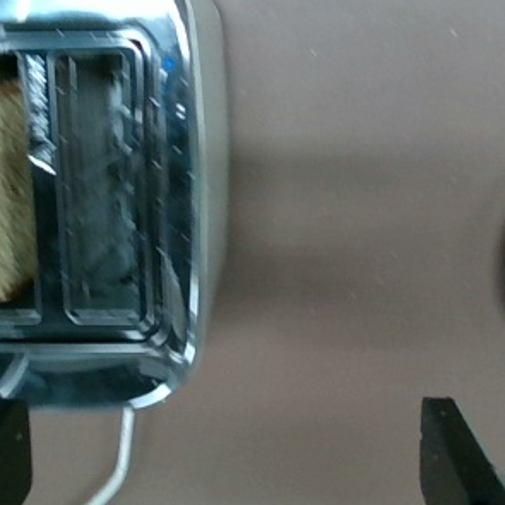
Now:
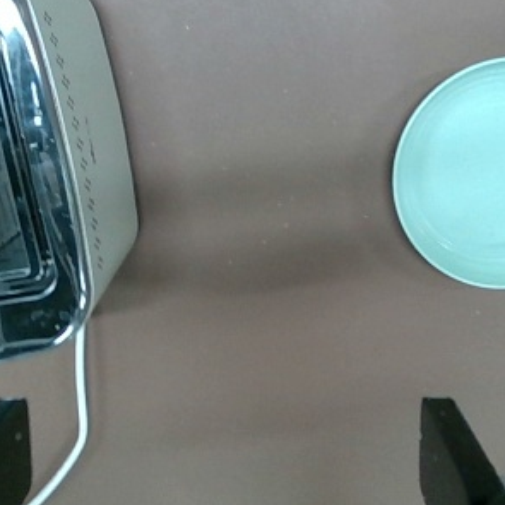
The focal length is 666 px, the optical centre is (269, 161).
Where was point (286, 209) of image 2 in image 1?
[384, 265]
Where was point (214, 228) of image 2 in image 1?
[303, 273]
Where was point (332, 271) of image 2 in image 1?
[421, 338]
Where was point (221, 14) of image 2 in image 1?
[353, 44]
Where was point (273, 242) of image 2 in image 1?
[363, 297]
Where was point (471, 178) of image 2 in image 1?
out of view
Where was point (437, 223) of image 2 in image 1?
out of view
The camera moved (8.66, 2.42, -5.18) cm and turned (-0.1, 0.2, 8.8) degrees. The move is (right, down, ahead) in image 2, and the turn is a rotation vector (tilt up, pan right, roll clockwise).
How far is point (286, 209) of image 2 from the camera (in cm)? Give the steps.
Match in image 1: (384, 265)
Lens distortion: small
Corrected for the turn = (384, 265) rotated by (0.1, -0.2, -8.8) degrees = (396, 245)
Parallax in x = 396 − 286 = 110 px
Pixels from centre = 396 − 269 = 127 px
Depth = (focal length × move right − pixels from centre × move ahead) ÷ parallax = (666 × 8.66 − 127 × (-5.18)) ÷ 110 = (5767.56 − (-657.86)) ÷ 110 = 6425.42 ÷ 110 = 58.4 cm
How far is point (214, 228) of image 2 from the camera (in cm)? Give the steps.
Match in image 1: (303, 273)
Lens distortion: small
Corrected for the turn = (303, 273) rotated by (0.1, -0.2, -8.8) degrees = (317, 265)
Parallax in x = 317 − 214 = 103 px
Pixels from centre = 317 − 269 = 48 px
Depth = (focal length × move right − pixels from centre × move ahead) ÷ parallax = (666 × 8.66 − 48 × (-5.18)) ÷ 103 = (5767.56 − (-248.64)) ÷ 103 = 6016.2 ÷ 103 = 58.4 cm
